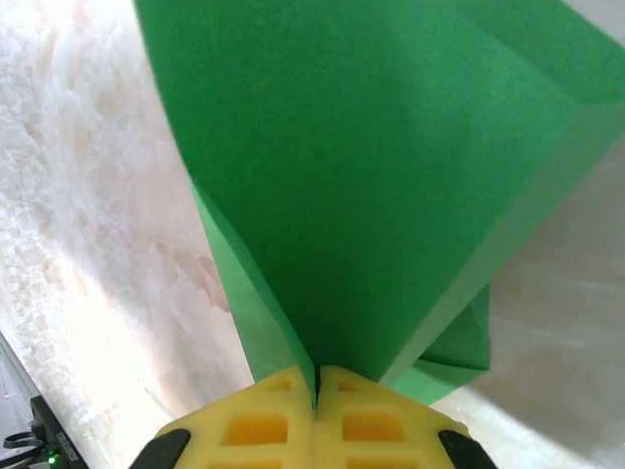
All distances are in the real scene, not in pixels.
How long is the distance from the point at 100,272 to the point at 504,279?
0.235 meters

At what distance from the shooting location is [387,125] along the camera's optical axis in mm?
82

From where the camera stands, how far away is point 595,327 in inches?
2.93

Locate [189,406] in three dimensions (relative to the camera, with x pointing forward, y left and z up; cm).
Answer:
(19.8, 6.3, -8.8)

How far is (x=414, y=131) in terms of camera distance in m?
0.082

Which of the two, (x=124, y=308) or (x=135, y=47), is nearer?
(x=135, y=47)

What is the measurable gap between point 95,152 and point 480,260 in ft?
0.668

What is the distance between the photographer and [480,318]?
89mm

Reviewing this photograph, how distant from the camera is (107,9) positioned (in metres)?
0.172

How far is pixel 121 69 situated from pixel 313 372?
16.1 cm

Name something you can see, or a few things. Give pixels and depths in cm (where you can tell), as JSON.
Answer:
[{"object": "pale table", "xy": [75, 194], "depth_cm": 24.3}, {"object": "paper plane", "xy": [374, 174]}]

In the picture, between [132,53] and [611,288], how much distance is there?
182 mm

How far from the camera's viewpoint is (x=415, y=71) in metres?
0.079

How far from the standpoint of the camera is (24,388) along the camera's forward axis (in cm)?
50.3

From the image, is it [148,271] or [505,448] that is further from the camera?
[148,271]

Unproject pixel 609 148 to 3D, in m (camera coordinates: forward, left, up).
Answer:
(0.068, -0.052, 0.015)

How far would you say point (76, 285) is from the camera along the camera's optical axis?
0.918 ft

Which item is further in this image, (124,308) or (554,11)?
(124,308)
